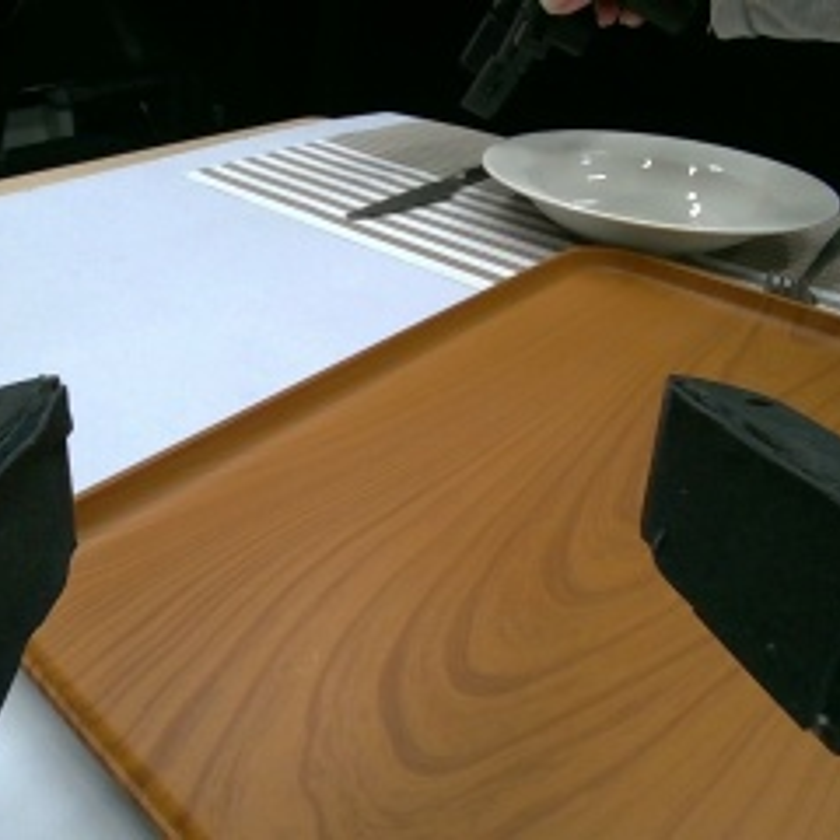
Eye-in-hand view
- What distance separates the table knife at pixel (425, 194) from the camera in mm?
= 539
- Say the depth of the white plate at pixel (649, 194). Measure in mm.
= 524
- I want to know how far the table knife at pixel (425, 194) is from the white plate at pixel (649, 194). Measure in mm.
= 154
